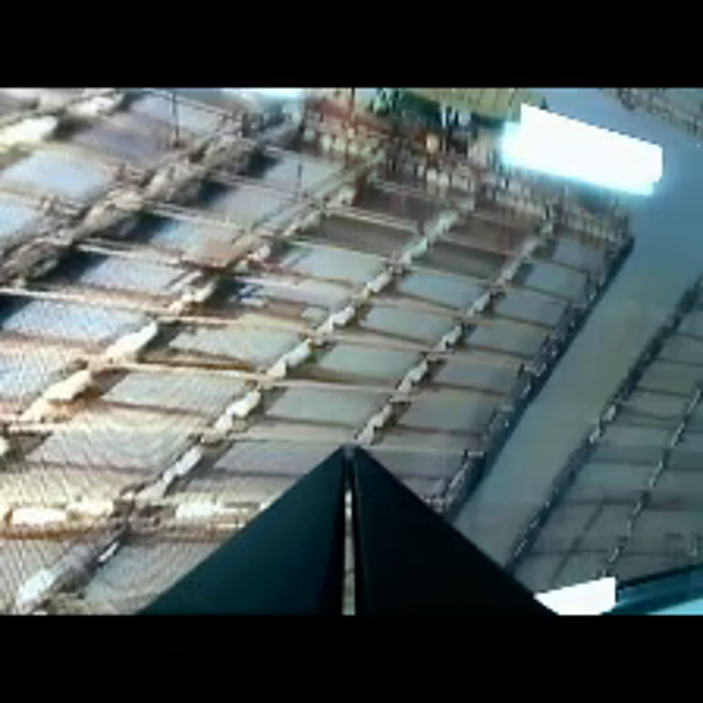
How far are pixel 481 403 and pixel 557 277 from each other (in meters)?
0.085

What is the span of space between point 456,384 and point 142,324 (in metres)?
0.167

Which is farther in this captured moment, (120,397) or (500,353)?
(500,353)

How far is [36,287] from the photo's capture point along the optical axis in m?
0.267

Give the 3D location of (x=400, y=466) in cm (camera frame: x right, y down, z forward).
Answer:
(3.5, 5.0, 36.7)

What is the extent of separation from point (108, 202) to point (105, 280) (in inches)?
1.14

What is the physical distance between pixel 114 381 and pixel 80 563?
0.071 m

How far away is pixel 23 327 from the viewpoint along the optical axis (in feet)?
0.867

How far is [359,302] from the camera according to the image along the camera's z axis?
13.56 inches

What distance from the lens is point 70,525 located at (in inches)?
11.15

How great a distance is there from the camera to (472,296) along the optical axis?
1.252ft

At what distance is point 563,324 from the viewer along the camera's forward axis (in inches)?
16.60

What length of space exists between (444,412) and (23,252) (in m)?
0.212

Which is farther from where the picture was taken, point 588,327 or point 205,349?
point 588,327

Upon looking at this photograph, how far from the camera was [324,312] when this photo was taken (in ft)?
1.097

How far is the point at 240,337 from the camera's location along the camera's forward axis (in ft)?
1.027

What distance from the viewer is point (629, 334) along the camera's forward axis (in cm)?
45.5

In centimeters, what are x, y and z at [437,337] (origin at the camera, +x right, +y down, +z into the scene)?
(5.4, -1.3, 37.2)

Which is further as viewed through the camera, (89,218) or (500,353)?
(500,353)

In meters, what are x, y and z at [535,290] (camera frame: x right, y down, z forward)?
(0.111, -0.040, 0.406)

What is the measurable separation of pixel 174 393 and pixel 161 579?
3.01 inches
